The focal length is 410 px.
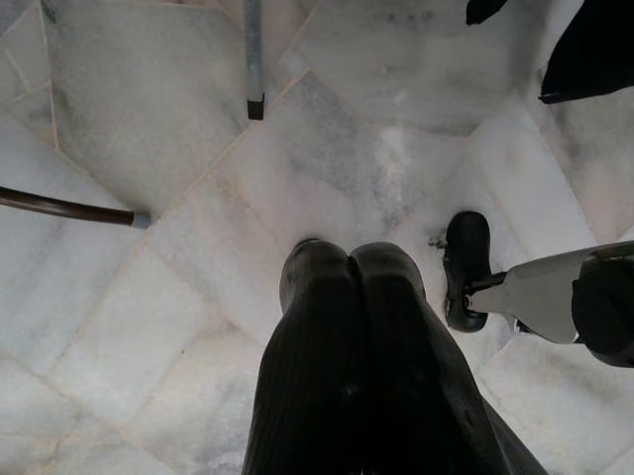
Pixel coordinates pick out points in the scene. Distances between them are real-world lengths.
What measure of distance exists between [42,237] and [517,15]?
0.786 meters

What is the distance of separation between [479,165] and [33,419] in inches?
31.13

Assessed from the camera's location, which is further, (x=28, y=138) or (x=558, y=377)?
(x=558, y=377)

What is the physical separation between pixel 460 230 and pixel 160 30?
0.527 m

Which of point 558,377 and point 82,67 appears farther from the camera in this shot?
point 558,377

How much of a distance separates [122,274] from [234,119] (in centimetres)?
28.6

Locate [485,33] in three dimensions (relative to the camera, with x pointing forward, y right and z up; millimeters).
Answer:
(611, 256, 310)

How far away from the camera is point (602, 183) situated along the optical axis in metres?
0.654

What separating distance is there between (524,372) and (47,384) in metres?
0.758

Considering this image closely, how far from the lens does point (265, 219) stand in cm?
61.1

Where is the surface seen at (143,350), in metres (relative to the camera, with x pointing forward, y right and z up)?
(0.617, -0.268, -0.175)

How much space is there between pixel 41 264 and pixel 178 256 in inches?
7.84

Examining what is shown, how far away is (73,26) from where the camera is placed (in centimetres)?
56.6

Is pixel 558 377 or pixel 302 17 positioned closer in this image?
pixel 302 17

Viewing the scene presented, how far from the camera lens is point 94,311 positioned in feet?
1.988

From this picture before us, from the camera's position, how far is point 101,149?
0.585 m

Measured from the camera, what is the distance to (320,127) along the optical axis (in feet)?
1.980

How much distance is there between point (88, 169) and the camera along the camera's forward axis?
58.6 cm

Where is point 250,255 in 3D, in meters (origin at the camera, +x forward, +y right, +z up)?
(0.615, -0.103, -0.029)

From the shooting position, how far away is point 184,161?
59.5 cm

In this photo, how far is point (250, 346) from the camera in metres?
0.630
